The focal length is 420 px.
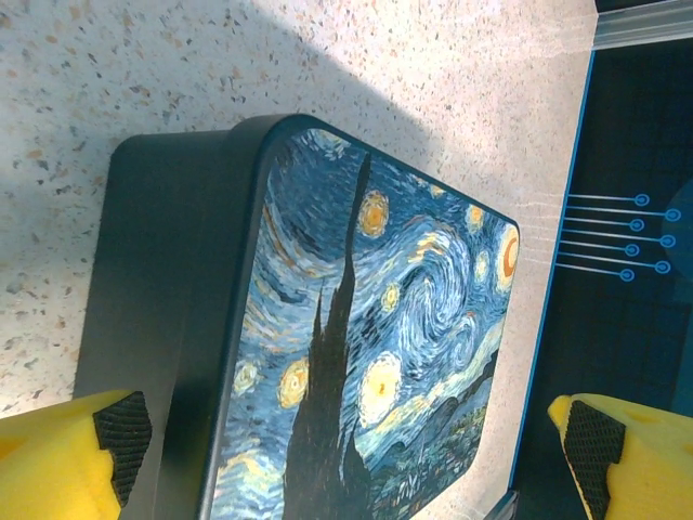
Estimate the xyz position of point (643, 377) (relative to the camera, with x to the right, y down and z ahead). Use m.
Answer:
(0.417, 0.166, 0.585)

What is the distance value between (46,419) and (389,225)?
8.8 centimetres

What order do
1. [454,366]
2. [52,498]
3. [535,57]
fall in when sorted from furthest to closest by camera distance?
1. [535,57]
2. [454,366]
3. [52,498]

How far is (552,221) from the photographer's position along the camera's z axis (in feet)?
1.880

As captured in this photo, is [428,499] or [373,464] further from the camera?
[428,499]

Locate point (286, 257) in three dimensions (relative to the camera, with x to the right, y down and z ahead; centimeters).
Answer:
(-1.3, 0.0, 9.0)

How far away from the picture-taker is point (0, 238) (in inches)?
4.37

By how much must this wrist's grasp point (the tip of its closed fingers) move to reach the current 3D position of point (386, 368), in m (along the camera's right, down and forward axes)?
(0.011, 0.000, 0.037)

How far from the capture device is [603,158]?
2.109 feet

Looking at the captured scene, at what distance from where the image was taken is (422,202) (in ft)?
0.431

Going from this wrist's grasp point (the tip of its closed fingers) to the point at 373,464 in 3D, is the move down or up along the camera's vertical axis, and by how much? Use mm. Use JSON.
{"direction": "down", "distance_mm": 31}

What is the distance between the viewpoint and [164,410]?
97 millimetres

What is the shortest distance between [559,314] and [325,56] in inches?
23.79

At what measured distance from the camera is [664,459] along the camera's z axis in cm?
6.4

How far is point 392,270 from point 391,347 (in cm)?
2.5

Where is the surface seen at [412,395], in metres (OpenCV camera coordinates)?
(0.023, 0.048, 0.148)

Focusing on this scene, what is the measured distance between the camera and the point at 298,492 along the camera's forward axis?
0.350ft

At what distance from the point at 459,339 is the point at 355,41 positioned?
0.495ft

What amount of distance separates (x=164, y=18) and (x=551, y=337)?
26.76 inches

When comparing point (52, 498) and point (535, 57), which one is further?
point (535, 57)

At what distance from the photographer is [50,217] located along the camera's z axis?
11.9 centimetres

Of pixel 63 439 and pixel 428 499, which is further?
pixel 428 499

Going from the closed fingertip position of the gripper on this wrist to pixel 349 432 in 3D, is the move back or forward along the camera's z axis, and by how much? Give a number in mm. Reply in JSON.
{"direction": "forward", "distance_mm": 27}

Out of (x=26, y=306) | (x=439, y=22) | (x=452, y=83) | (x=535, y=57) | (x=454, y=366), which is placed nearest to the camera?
(x=26, y=306)

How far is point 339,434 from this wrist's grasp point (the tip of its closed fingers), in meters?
0.028

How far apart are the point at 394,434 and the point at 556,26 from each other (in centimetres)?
49.2

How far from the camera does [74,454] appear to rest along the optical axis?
0.233 ft
